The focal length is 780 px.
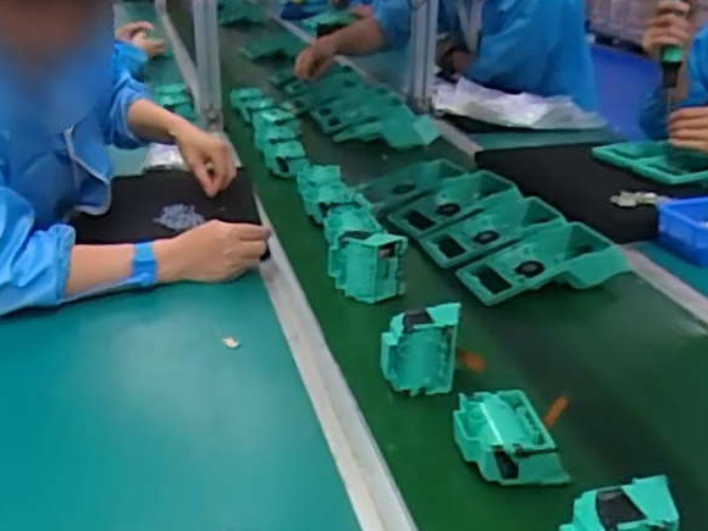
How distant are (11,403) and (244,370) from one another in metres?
0.247

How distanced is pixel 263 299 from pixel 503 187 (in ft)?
1.473

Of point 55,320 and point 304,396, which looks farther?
point 55,320

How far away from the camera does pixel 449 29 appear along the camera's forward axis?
203.8 centimetres

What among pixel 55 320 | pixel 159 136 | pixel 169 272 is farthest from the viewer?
pixel 159 136

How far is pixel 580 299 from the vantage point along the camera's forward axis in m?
0.937

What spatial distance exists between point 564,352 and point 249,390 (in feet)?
1.104

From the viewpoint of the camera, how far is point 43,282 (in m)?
0.812

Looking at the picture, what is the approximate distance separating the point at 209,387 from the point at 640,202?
0.709 m

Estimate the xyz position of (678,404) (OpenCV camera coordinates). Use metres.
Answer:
(0.305, 0.131, 0.766)

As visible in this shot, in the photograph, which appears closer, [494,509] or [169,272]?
[494,509]

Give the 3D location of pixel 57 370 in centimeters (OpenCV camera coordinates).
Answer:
(-30.8, 10.9, 79.8)

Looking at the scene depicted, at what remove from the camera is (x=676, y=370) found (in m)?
0.816

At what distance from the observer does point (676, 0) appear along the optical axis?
1259 millimetres

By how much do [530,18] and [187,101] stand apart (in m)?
0.834

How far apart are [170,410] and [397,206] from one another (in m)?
0.507

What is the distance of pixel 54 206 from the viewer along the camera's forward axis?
3.014ft

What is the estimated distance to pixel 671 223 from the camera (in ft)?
3.474

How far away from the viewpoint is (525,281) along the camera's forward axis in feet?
3.023

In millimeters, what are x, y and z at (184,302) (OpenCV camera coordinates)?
(-188, 40, 855)

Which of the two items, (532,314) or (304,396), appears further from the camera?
(532,314)

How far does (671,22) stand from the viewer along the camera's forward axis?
1.275m

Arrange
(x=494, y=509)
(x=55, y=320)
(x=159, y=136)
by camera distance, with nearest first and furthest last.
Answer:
(x=494, y=509), (x=55, y=320), (x=159, y=136)
